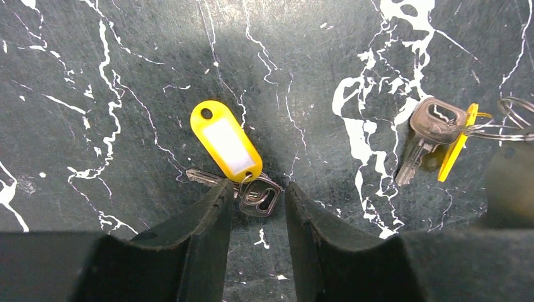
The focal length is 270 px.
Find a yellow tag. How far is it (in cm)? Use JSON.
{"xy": [217, 130], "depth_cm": 13.5}
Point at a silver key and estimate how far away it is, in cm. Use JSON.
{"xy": [434, 127], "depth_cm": 14.2}
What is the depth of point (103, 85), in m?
0.127
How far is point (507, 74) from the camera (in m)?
0.149
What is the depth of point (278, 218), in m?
0.165
